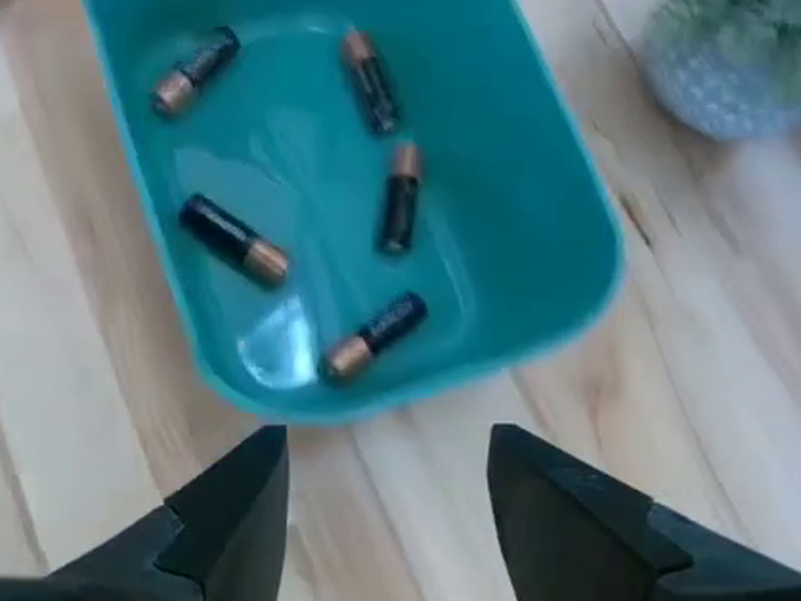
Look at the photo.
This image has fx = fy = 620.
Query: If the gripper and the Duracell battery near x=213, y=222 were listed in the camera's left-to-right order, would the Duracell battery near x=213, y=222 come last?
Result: no
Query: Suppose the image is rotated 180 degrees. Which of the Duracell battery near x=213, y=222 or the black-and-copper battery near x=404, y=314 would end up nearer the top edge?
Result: the black-and-copper battery
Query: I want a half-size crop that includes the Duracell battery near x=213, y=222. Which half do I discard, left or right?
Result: right
